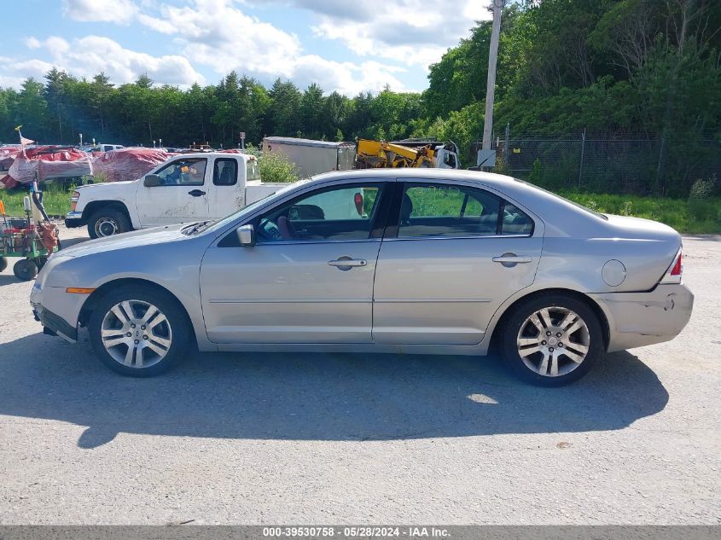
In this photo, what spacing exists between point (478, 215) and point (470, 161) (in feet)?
87.7

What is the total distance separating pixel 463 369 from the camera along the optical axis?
5.12 metres

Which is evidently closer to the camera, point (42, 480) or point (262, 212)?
point (42, 480)

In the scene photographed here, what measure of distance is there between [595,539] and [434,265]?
2.22m

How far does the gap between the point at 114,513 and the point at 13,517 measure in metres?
0.49

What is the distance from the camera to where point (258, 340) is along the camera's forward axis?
15.8ft

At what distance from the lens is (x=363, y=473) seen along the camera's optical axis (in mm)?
3482

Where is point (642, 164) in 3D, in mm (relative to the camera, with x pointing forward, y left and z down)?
(23609, -10928, -4094)

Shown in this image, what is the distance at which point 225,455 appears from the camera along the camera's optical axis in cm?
367

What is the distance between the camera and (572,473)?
3.50 meters

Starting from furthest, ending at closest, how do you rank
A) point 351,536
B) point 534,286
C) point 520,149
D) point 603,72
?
point 603,72 > point 520,149 > point 534,286 > point 351,536

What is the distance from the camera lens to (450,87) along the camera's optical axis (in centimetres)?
6406

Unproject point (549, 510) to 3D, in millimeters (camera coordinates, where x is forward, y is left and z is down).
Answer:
(3135, -969, 1236)

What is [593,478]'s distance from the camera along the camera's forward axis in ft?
11.3

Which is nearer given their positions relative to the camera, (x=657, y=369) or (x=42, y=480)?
(x=42, y=480)

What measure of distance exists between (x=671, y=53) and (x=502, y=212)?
24.1 metres

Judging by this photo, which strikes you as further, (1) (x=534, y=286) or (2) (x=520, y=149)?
(2) (x=520, y=149)

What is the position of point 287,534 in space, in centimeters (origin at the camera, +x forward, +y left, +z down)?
(294, 35, 127)

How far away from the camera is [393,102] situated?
77438 millimetres

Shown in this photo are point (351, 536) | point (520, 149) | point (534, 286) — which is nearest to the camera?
point (351, 536)

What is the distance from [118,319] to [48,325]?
0.63 metres

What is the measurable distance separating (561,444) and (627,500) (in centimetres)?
64

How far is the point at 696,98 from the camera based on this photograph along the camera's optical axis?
23406mm
